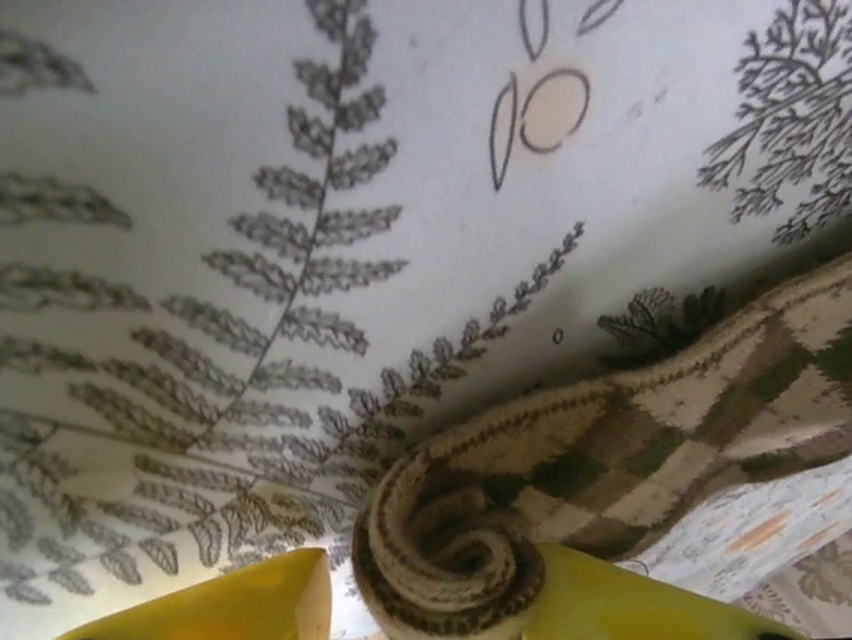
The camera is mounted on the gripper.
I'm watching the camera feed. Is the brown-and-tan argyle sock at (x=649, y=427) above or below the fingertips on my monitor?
above
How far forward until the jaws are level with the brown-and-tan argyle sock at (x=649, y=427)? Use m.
0.007 meters
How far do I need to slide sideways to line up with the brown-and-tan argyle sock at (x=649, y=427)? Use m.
right: 0.034 meters
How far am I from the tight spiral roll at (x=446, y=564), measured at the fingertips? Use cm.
1.2 centimeters
